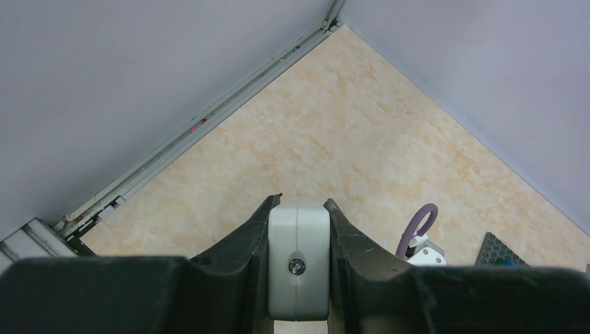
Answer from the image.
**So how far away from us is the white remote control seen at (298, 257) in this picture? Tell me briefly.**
About 9.4 centimeters from the camera.

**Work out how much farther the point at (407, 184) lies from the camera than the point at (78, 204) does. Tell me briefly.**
By about 17.9 centimeters.

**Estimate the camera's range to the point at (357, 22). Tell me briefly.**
That's 74.2 centimeters.

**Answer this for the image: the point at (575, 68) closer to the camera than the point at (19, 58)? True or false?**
False

